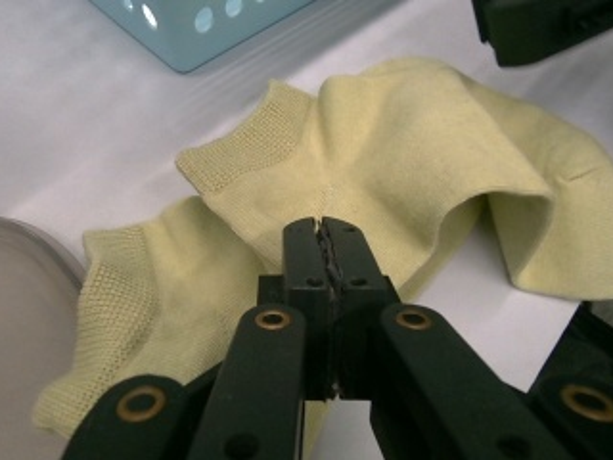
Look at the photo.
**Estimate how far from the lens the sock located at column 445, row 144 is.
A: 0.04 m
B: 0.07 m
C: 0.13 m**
C

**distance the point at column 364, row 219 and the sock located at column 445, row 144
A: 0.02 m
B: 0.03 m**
B

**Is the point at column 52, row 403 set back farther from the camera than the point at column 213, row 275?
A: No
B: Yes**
A

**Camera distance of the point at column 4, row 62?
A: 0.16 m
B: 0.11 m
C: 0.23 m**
A

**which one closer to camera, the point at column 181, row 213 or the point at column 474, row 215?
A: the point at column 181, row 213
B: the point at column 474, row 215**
A

